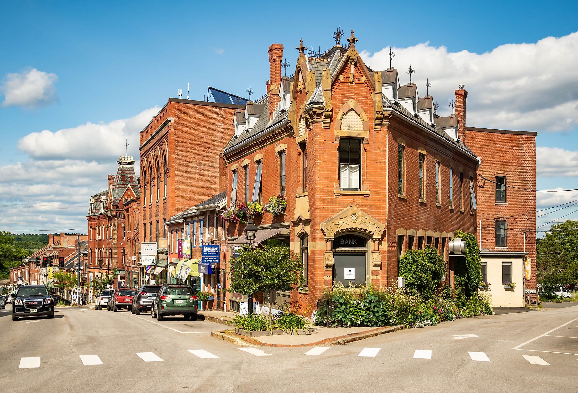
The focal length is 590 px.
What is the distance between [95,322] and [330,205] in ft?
41.2

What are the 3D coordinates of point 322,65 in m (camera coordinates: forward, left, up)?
(25.98, -1.47, 5.75)

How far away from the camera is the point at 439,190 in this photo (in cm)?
3049

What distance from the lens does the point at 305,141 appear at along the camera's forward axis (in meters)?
24.2

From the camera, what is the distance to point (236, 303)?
3546 cm

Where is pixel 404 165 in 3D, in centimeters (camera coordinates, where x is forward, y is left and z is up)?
(2580, -502, 133)

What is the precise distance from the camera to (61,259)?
72.0 m

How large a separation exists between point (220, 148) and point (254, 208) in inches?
927

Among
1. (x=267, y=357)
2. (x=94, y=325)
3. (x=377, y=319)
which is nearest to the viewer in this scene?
(x=267, y=357)

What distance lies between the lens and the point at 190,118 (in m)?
50.5

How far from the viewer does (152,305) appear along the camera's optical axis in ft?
107

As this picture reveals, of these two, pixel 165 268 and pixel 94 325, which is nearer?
pixel 94 325

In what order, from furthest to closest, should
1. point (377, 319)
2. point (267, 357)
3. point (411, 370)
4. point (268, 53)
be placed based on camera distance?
point (268, 53) > point (377, 319) > point (267, 357) > point (411, 370)

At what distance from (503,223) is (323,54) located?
88.2ft

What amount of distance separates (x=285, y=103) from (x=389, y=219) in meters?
8.40

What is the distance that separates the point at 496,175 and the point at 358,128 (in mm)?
29281

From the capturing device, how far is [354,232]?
2329 centimetres

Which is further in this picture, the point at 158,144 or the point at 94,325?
the point at 158,144

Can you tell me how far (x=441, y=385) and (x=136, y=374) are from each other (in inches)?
236

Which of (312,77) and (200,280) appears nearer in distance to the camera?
(312,77)

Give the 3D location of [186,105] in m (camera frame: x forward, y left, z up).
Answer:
(50.57, 8.69, 7.74)

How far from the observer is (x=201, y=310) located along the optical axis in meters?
38.4

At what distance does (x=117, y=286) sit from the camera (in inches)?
2785
